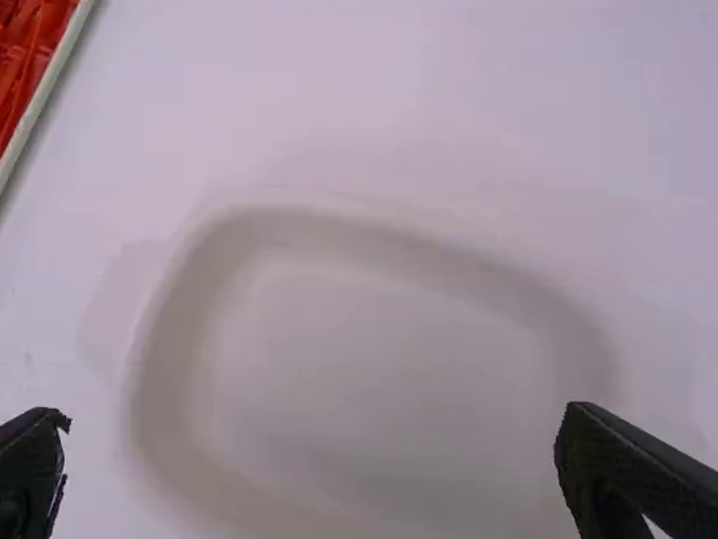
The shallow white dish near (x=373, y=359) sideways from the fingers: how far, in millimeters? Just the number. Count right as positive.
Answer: 28
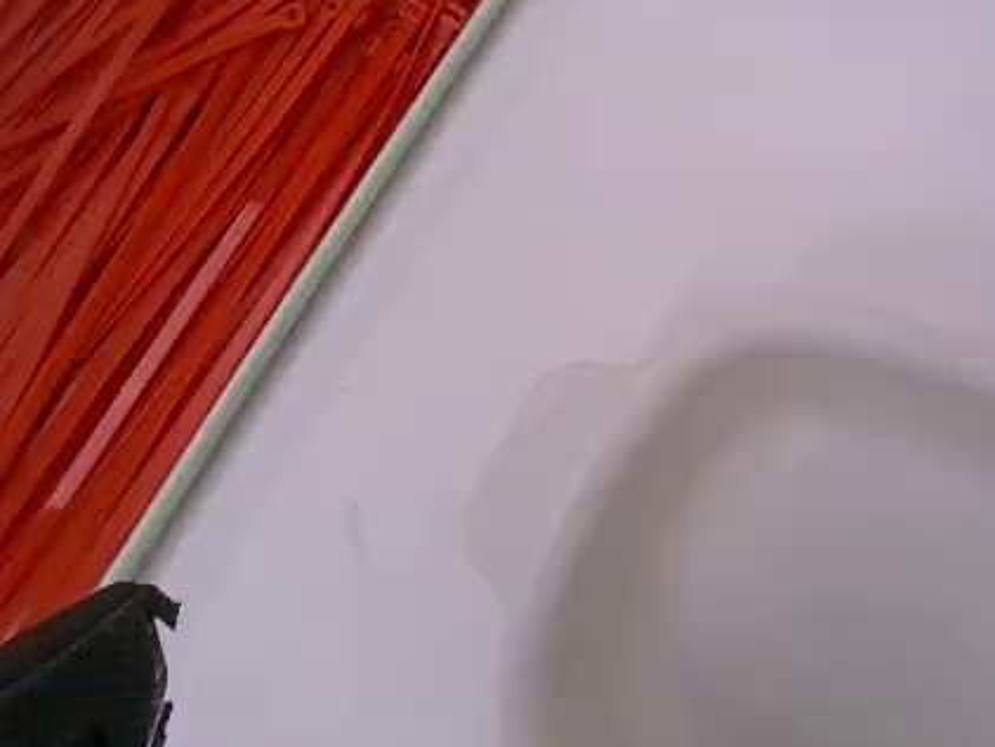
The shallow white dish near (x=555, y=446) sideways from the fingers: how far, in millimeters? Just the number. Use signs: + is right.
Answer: -14
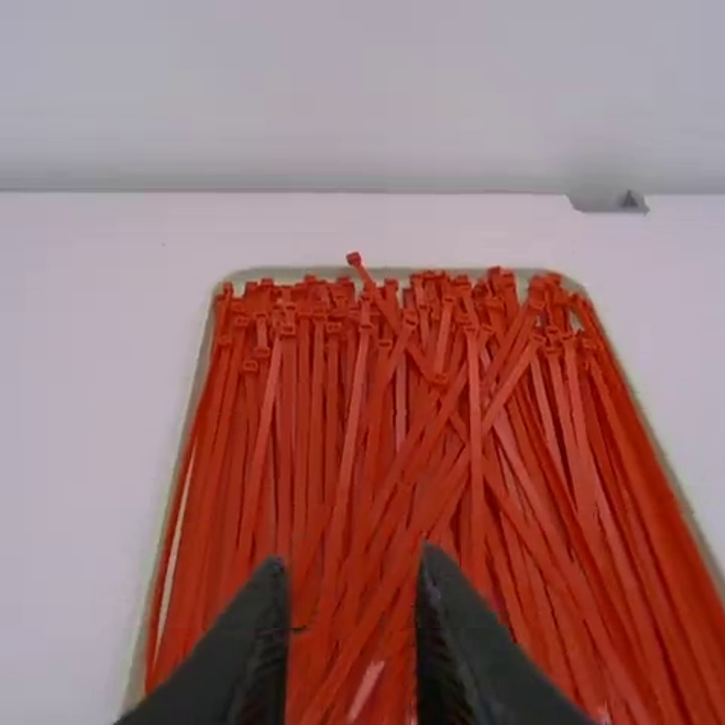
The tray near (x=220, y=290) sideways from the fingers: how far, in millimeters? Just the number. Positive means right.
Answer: -91
